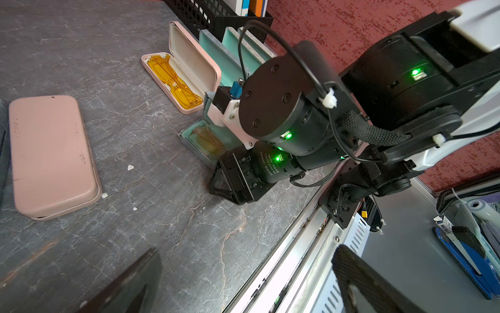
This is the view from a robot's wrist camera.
**Question:** I need to line up with the lid at <208, 108>. How far sideways?
[A] left 58 mm
[B] right 58 mm
**Answer:** A

**Question:** I need to line up with the closed pink hard-shell case at <51, 154>. How far sideways?
[A] left 246 mm
[B] right 246 mm
**Answer:** A

**Question:** What advance is still needed to bring the fingertips level with the closed pink hard-shell case at <51, 154>?
[A] 134 mm
[B] 278 mm
**Answer:** A

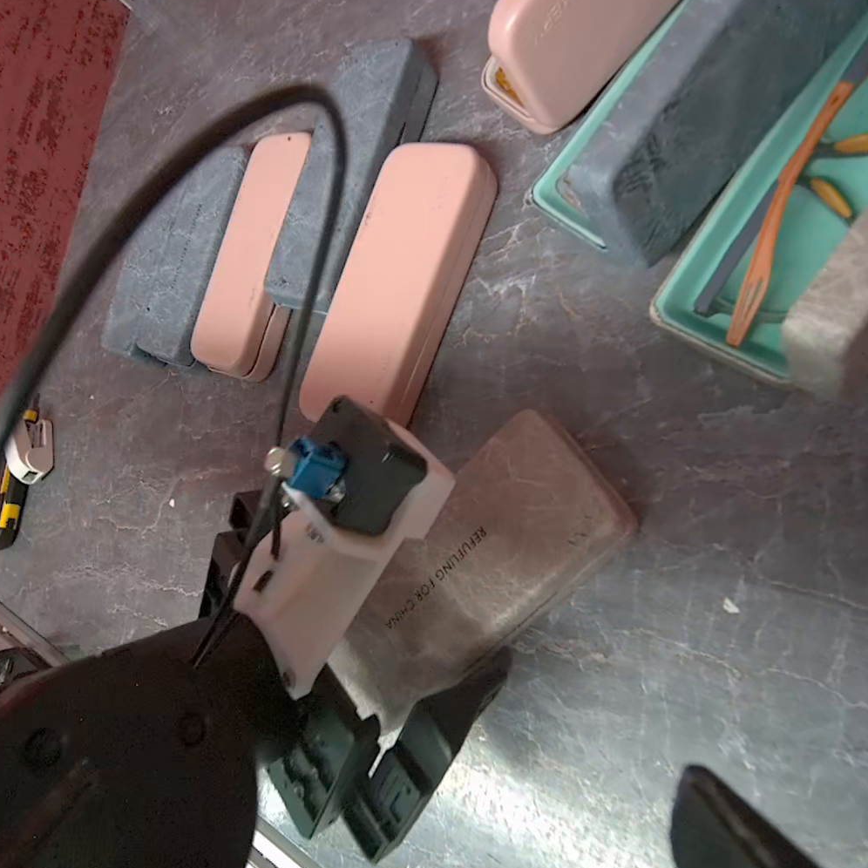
**Question:** I need to line up with the case at <518, 522>. How far sideways?
[A] left 58 mm
[B] right 58 mm
**Answer:** B

**Question:** What advance is still needed to bring the fingertips level with the case at <518, 522>?
[A] 164 mm
[B] 40 mm
[C] 19 mm
[D] 81 mm
**Answer:** A

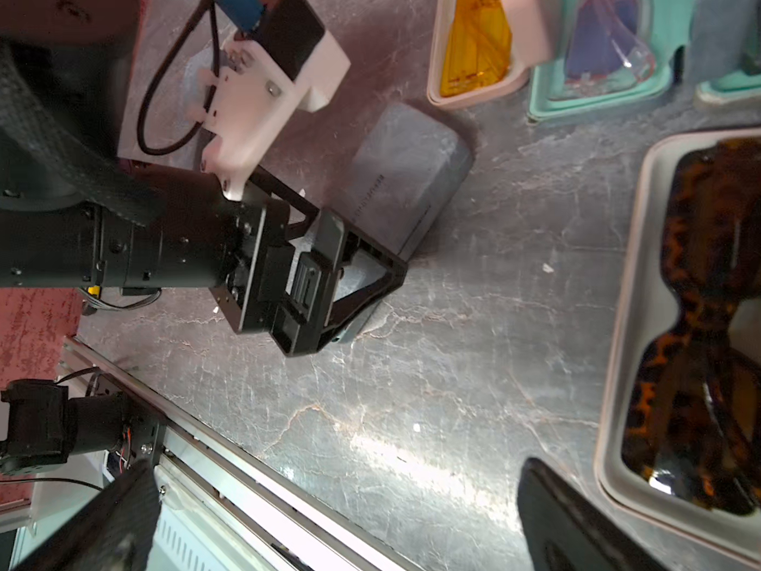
**Question:** I need to line up with the lone open case at <632, 272>. How far sideways?
[A] right 148 mm
[B] left 148 mm
**Answer:** A

**Question:** What advance is still needed to bring the fingertips level with the lone open case at <632, 272>?
[A] 155 mm
[B] 104 mm
[C] 47 mm
[D] 69 mm
**Answer:** B

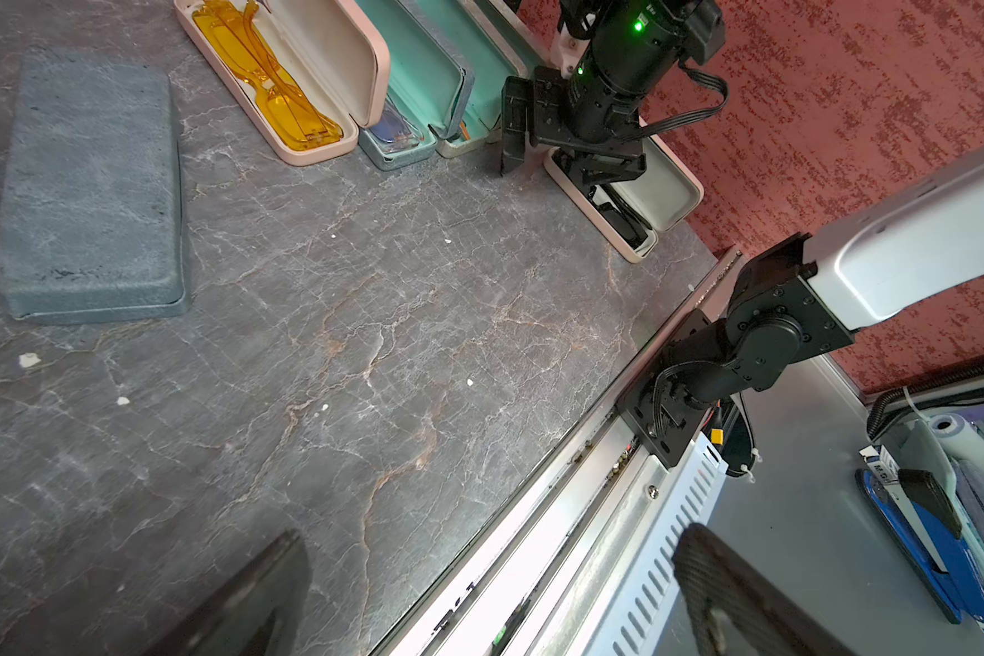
**Question:** I need to line up with the pink case at <309, 156>. How far sideways?
[A] right 147 mm
[B] left 147 mm
**Answer:** B

**Question:** What advance is still needed to bring the fingertips level with the pink case at <309, 156>?
[A] 166 mm
[B] 424 mm
[C] 265 mm
**Answer:** C

